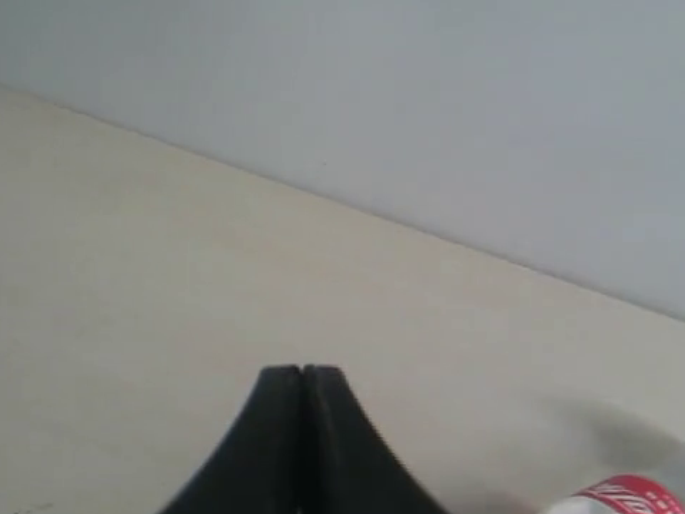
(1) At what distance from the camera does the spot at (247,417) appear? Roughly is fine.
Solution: approx. 10 cm
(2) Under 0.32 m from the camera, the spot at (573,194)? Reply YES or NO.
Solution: NO
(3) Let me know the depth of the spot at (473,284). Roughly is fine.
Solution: approx. 66 cm
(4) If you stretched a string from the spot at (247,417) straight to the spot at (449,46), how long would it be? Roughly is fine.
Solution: approx. 57 cm
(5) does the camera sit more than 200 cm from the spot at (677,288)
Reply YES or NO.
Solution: NO
